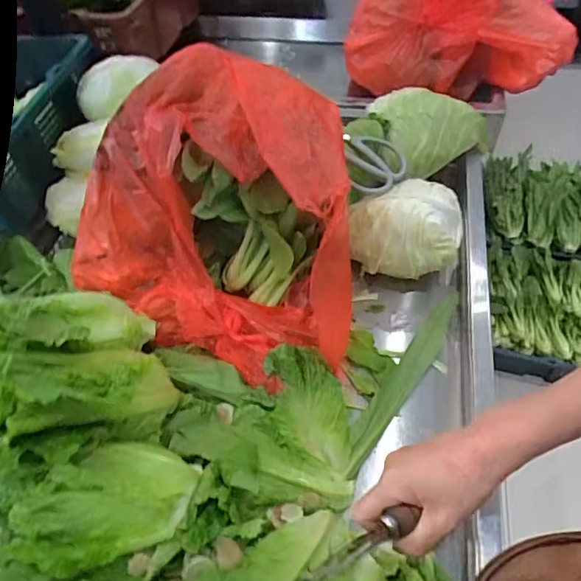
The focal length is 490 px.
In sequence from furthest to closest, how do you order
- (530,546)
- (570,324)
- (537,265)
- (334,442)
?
1. (537,265)
2. (570,324)
3. (334,442)
4. (530,546)

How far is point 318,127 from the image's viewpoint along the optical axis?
0.64m

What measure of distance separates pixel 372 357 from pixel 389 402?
0.07m

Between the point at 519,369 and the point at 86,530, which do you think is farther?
the point at 519,369

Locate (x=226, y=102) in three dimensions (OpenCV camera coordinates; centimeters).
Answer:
(-7.8, -23.0, 60.3)

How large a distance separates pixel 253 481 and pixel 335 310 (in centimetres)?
25.4

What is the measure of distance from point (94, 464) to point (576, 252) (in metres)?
2.12

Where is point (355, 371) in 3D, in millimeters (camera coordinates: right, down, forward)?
(88, 109, 666)

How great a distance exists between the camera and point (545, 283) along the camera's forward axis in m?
1.78

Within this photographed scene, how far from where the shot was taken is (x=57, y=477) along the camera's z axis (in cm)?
43.8

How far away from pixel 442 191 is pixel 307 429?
37.6cm

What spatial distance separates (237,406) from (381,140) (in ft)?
1.63

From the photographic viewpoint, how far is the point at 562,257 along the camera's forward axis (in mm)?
2020

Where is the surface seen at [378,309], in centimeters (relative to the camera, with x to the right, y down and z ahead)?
(13.2, 2.8, 74.3)

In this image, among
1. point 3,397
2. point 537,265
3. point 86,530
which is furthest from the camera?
point 537,265

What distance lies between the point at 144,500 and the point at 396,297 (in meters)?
0.46

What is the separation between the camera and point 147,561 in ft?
1.63

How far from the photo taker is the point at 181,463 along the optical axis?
20.05 inches

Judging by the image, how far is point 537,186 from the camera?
2.63 m

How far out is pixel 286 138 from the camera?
610mm

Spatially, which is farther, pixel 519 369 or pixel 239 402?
pixel 519 369

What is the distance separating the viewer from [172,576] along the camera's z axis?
0.51 metres

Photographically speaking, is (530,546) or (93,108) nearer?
(530,546)
